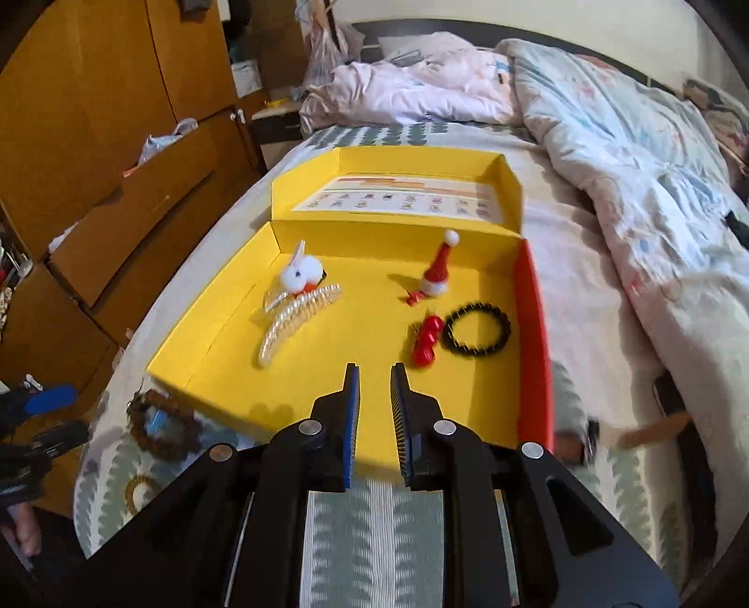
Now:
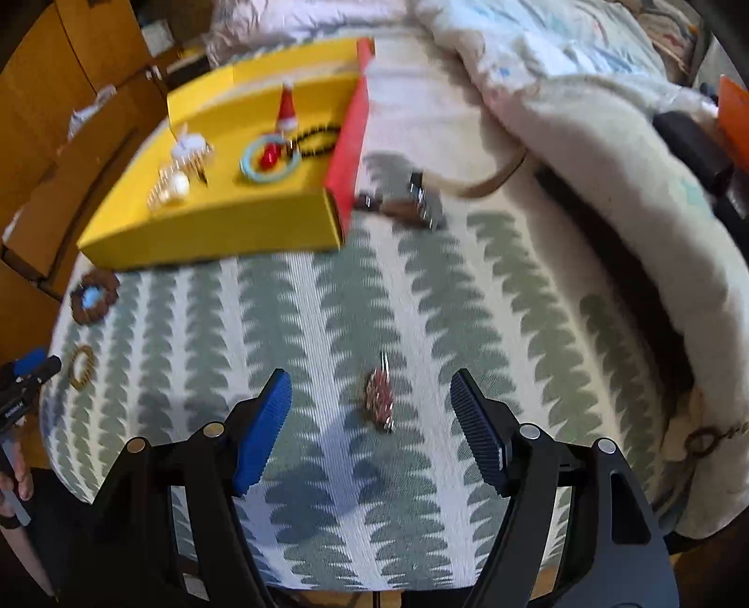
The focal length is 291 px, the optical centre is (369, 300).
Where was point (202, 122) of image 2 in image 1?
[315, 232]
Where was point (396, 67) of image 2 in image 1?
[533, 209]
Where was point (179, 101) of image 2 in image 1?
[281, 186]
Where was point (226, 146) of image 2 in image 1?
[349, 283]
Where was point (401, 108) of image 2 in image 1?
[550, 283]
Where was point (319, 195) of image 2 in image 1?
hidden
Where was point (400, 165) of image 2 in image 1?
[561, 384]
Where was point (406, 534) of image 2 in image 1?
out of view
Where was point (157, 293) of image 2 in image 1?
hidden
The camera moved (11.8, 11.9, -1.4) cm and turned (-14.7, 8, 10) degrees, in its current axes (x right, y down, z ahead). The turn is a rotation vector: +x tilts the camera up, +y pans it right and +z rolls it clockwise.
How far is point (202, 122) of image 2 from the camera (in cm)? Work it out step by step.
Same point in image 1: (315, 232)
Lens distortion: too large to triangulate
Depth by eye: about 32.9 cm
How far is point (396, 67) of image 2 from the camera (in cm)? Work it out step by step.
Same point in image 1: (533, 209)
Lens distortion: too large to triangulate
Depth by eye: about 37.0 cm
